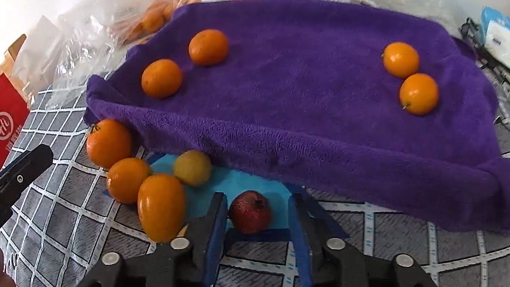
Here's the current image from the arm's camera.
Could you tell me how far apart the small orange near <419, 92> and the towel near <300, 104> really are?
9.3 cm
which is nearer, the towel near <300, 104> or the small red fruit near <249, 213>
the small red fruit
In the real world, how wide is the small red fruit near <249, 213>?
2.1 cm
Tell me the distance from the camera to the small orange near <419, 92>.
13.6 cm
